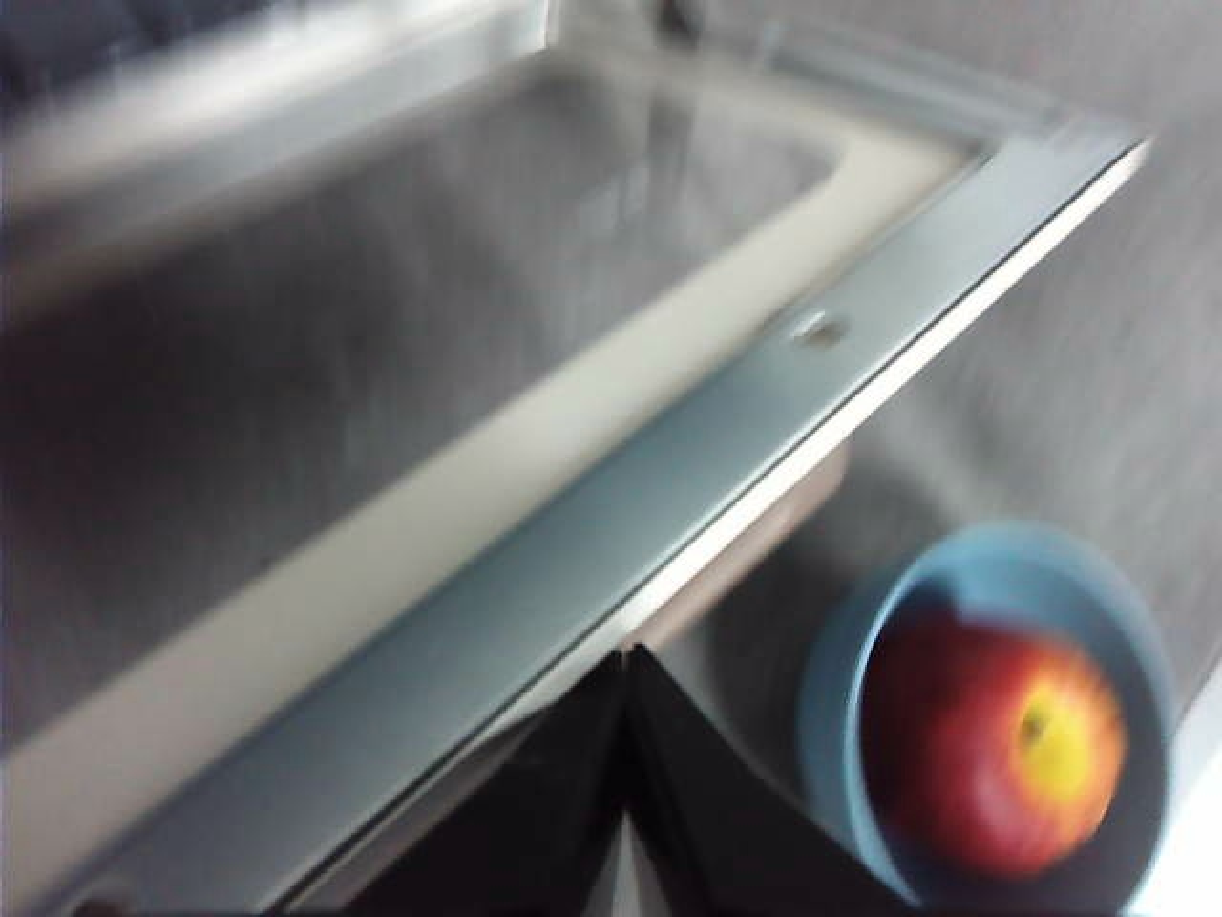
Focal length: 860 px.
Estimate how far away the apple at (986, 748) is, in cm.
23.9
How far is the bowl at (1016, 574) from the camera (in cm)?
26.7
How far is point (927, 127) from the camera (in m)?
0.209
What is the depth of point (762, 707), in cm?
27.5
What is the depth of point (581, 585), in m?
0.122
